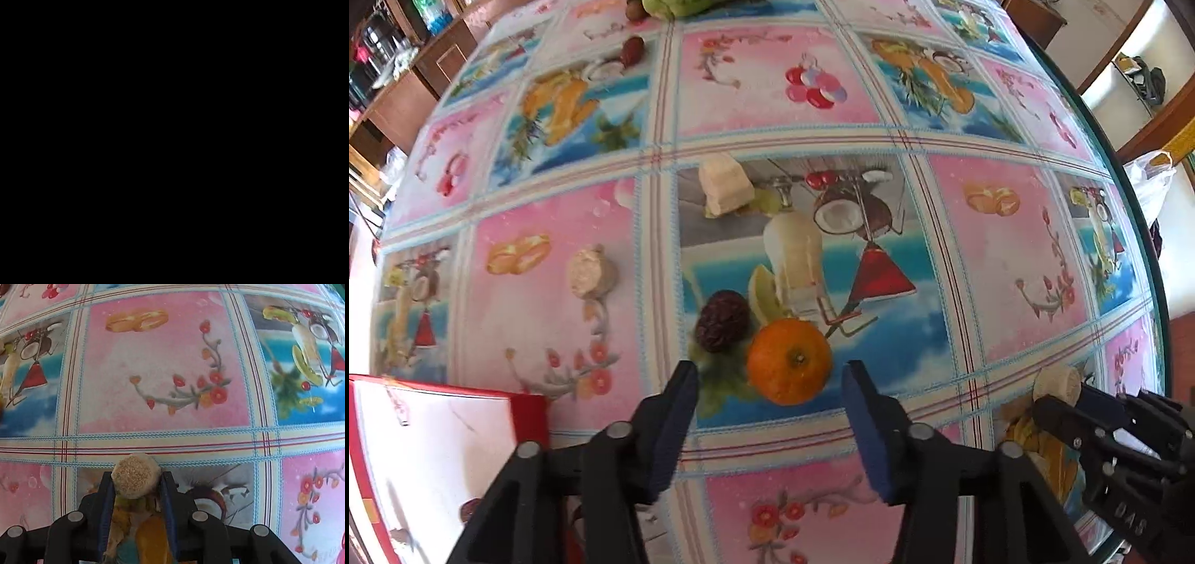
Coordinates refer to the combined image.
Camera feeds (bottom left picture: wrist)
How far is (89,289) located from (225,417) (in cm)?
18.7

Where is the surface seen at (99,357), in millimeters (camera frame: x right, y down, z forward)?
(-57, -54, 151)

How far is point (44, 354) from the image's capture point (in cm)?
15.6

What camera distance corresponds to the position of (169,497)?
95mm

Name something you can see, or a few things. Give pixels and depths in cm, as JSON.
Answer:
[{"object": "round beige corn-cob slice", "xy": [136, 475], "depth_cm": 11.1}]

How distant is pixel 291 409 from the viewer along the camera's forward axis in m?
0.136

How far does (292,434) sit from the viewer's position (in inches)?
5.19

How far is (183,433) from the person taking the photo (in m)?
0.135

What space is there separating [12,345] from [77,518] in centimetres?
20.9

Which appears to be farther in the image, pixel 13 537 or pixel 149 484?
pixel 149 484

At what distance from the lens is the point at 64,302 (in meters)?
0.170

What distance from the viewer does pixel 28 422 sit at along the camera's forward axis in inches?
5.61

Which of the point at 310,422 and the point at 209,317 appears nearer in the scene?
the point at 310,422

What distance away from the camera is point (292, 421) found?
134 mm

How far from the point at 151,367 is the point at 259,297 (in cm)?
13.1

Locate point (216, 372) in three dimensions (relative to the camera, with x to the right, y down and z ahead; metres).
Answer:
(0.033, -0.037, 0.144)

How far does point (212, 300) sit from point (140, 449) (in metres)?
0.145
